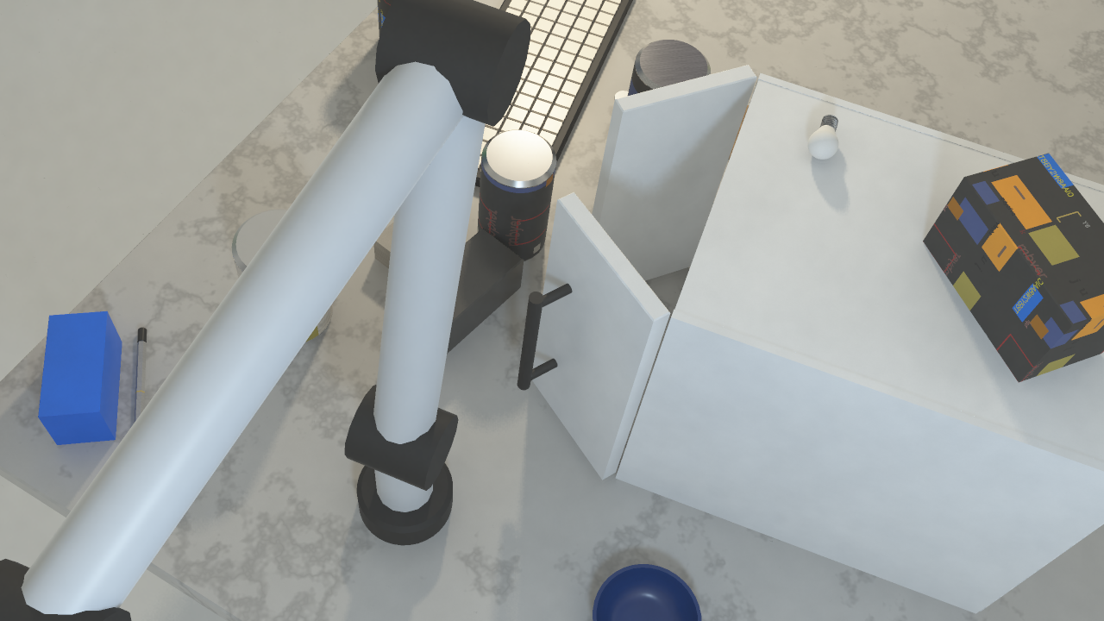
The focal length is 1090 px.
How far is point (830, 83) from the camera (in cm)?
121.0
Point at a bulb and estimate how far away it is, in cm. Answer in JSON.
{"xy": [824, 139], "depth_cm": 78.2}
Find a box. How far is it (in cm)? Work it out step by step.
Pixel: (1026, 263)
Edge pixels: (974, 174), (1096, 354)
Span in the image = sqrt((1096 - 974)**2 + (354 - 174)**2) = 217 px
Real span ~ 14.3 cm
Distance from the camera = focal length * real span / span in the image = 1090 * 14.3 / 217 = 71.8 cm
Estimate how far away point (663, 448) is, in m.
0.862
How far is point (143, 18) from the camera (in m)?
2.105
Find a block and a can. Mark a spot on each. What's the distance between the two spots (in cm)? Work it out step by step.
Block: pixel (81, 378), depth ~ 88.1 cm
Can: pixel (517, 190), depth ~ 94.5 cm
Difference in the image plane ~ 38.3 cm
Depth difference = 94.5 - 88.1 = 6.4 cm
Total distance = sqrt(difference in the image plane**2 + depth difference**2) = sqrt(38.3**2 + 6.4**2) = 38.8 cm
